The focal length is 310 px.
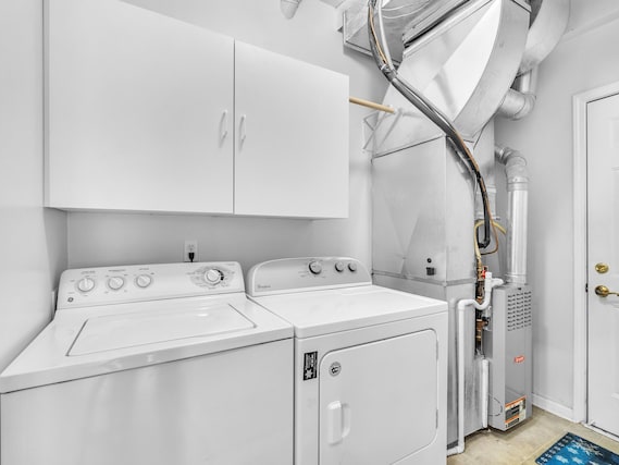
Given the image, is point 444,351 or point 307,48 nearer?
point 444,351

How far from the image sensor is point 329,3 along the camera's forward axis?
219 cm

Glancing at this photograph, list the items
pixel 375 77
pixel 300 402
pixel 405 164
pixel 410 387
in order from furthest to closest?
pixel 375 77
pixel 405 164
pixel 410 387
pixel 300 402

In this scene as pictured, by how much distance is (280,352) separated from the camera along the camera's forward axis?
1.08m

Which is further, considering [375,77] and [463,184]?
[375,77]

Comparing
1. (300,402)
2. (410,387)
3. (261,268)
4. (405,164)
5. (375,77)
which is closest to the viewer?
(300,402)

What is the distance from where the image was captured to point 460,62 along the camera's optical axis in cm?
180

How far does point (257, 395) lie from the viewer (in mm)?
1029

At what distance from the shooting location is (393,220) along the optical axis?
2.15 meters

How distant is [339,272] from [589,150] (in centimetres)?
196

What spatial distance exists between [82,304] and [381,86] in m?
2.40

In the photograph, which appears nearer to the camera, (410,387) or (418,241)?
(410,387)

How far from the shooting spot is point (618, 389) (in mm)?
1926

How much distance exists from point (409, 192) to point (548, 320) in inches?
59.4

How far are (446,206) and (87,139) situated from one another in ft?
5.76

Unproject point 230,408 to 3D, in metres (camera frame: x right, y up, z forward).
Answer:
(-0.25, -0.56, 0.99)

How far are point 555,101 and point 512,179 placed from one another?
73 centimetres

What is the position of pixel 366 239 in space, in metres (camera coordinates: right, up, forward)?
(0.44, -0.05, 2.36)

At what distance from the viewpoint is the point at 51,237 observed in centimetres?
128

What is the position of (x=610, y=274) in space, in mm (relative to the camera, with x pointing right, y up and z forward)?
(2026, -284, 1973)

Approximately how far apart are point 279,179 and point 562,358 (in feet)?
7.92

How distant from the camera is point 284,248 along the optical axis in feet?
6.69

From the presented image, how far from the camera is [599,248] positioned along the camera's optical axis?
6.62ft
